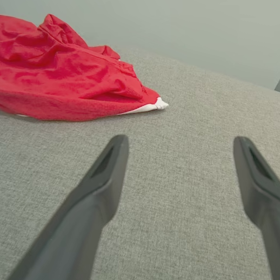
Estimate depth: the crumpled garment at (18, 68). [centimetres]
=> Approx. 30.4 cm.
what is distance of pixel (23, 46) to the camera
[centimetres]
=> Approx. 31.5 cm.
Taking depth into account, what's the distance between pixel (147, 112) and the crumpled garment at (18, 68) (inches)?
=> Approx. 5.9 in.
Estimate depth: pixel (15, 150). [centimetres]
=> Approx. 23.1 cm.
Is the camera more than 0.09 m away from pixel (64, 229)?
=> No.
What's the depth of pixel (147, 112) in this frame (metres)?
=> Approx. 0.301 m.
